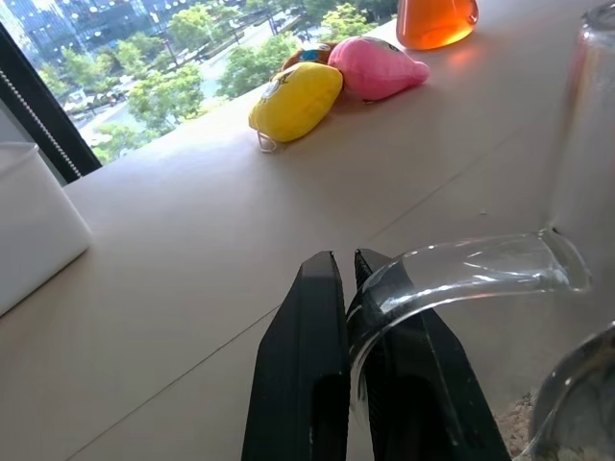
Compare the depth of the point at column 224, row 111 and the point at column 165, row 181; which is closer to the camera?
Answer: the point at column 165, row 181
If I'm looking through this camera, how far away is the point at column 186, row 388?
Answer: 17.9 cm
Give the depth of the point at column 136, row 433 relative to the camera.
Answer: 16.8 cm
